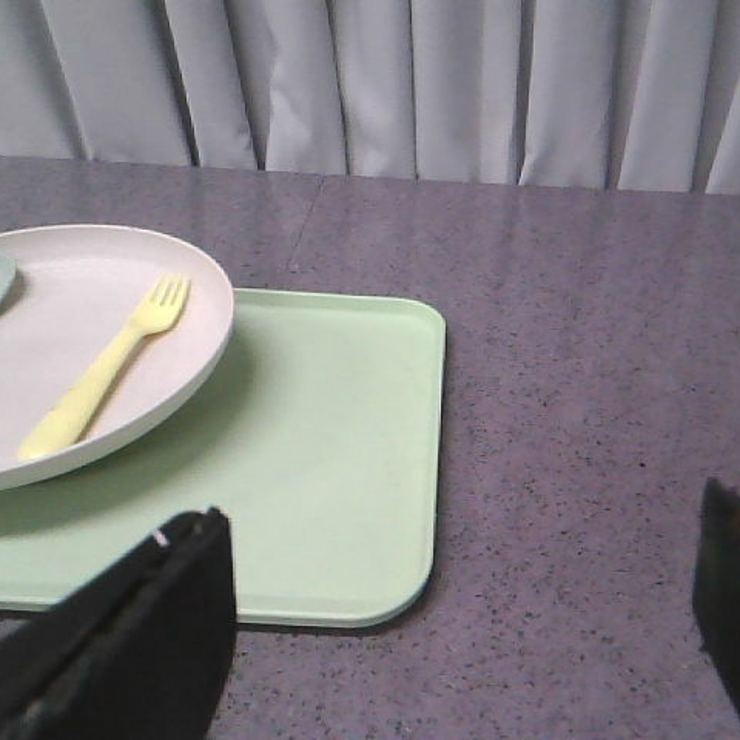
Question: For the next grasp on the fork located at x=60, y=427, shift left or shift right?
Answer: Left for the fork located at x=60, y=427.

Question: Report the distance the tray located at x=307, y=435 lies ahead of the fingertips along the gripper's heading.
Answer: Still 28cm.

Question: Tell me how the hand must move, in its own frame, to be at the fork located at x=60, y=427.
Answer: It's 21cm to the left, 11cm down and 27cm forward.

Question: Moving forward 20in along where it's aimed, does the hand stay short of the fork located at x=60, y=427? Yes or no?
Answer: No.

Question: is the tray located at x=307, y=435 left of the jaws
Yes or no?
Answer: Yes.

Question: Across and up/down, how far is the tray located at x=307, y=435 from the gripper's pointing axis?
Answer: Aligning the claw with the tray located at x=307, y=435 in the gripper frame takes 8cm to the left and 12cm down.

